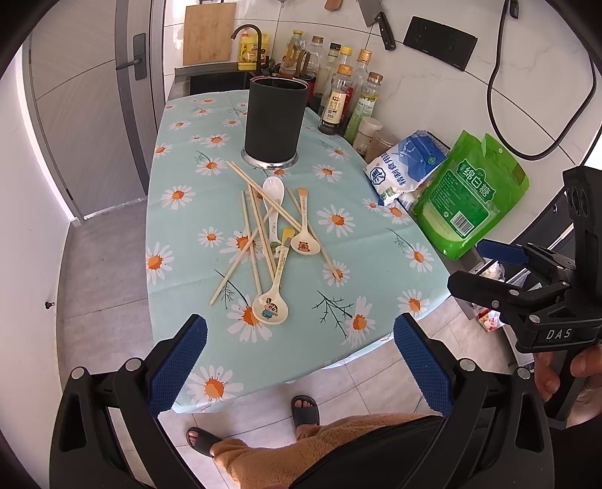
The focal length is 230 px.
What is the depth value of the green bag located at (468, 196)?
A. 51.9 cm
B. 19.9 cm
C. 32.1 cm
C. 32.1 cm
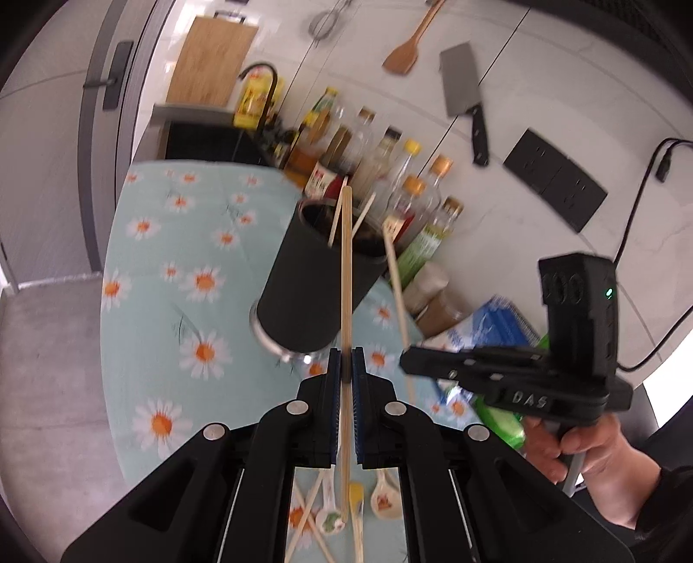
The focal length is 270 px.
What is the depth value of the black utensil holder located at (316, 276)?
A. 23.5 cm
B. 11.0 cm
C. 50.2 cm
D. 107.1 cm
A. 23.5 cm
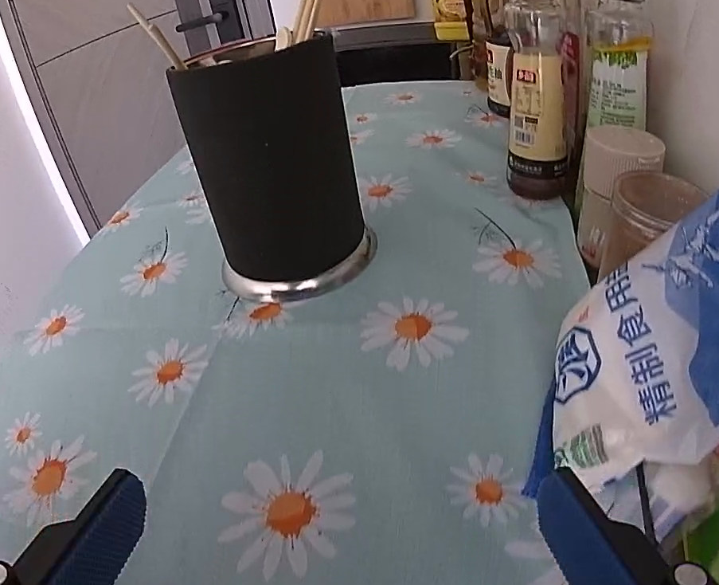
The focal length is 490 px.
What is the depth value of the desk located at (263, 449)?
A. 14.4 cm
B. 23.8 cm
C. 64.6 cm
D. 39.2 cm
B. 23.8 cm
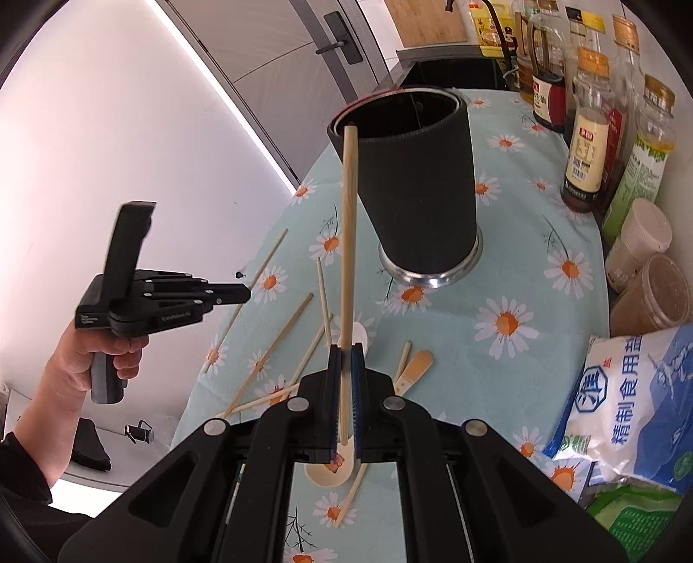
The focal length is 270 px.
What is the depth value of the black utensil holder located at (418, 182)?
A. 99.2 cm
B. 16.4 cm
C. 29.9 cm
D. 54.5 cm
B. 16.4 cm
